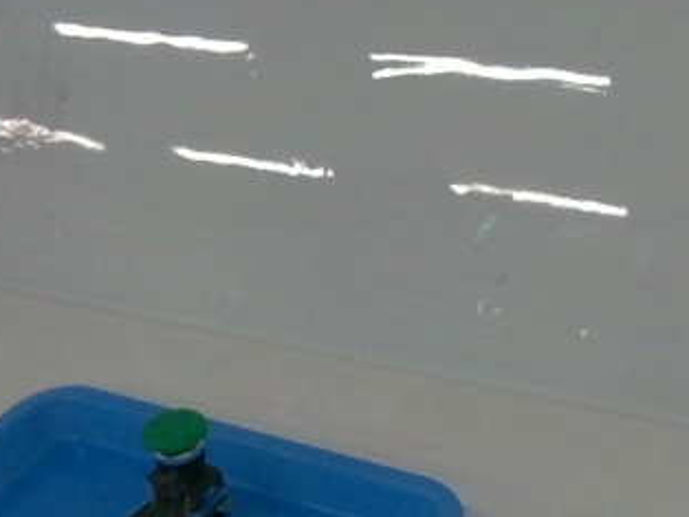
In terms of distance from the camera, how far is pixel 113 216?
80.2 cm

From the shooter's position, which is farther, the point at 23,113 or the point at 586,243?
the point at 23,113

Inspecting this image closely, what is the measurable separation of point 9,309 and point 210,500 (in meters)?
0.362

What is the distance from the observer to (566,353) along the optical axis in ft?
2.094

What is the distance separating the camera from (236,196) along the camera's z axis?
0.747m

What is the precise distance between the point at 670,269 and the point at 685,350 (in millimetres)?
60

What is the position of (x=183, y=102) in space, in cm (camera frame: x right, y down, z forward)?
(-13.0, -12.7, 76.3)

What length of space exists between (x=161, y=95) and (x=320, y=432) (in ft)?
1.068

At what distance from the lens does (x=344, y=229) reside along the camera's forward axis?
70.8 centimetres

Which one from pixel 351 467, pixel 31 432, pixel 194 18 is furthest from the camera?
pixel 194 18

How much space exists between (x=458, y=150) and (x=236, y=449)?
0.891 ft

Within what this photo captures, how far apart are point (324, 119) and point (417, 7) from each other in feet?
0.366

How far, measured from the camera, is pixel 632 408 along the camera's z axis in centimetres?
61.6

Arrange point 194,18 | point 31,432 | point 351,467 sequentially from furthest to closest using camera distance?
point 194,18 > point 31,432 > point 351,467

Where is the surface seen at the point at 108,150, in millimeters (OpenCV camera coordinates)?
(-198, -90, 799)

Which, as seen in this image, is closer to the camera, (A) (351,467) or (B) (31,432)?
(A) (351,467)

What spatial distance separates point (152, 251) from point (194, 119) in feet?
0.390

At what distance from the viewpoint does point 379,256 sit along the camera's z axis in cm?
69.6

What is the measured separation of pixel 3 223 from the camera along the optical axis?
854mm

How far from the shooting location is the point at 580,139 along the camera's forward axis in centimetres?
62.5

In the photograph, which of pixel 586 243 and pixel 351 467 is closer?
pixel 351 467

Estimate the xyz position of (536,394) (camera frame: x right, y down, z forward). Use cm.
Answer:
(14.2, 10.2, 64.2)

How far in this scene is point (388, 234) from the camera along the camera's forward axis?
2.272ft
